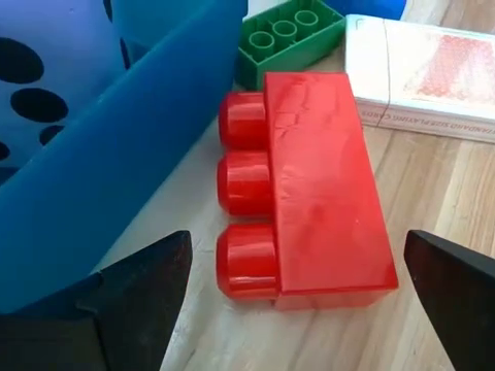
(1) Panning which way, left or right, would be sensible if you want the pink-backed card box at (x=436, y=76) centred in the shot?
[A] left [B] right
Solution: B
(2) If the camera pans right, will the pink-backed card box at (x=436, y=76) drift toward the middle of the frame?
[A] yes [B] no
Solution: A
